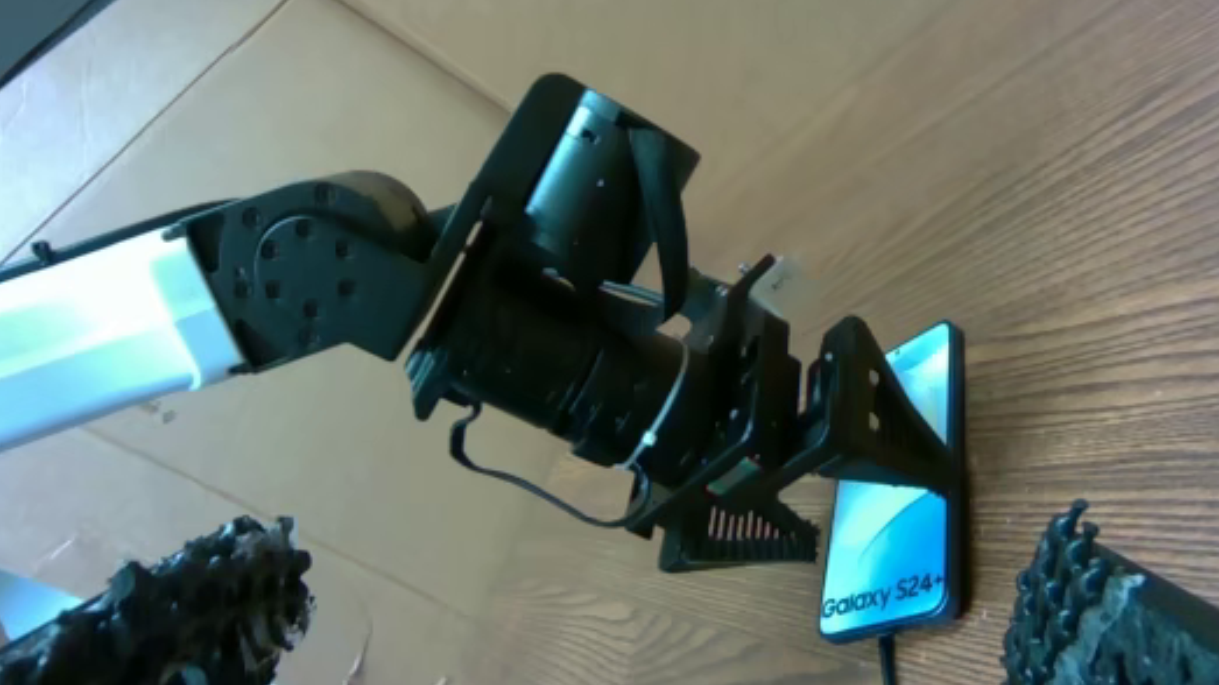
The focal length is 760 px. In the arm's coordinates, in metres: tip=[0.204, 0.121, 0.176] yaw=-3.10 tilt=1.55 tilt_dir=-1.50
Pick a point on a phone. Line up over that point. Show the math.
Phone: at (896, 546)
Where the gripper would land: below the image
Error right in the image ≈ -0.086 m
Error up in the image ≈ 0.176 m
Image right, in the arm's axes = (cos(yaw), sin(yaw)) = (cos(-3.10), sin(-3.10)) = (-0.999, -0.042)
Image up, in the arm's axes = (-sin(yaw), cos(yaw)) = (0.042, -0.999)
Move = error right · image right + error up · image up = -0.086 · (-0.999, -0.042) + 0.176 · (0.042, -0.999) = (0.093, -0.172) m
Goal = tip + move = (0.204, 0.121) + (0.093, -0.172) = (0.297, -0.051) m
Distance to move = √(0.093² + (-0.172)²) = 0.196 m
Lined up before the move (within 0.02 m)? 0.196 ≥ 0.02, so no
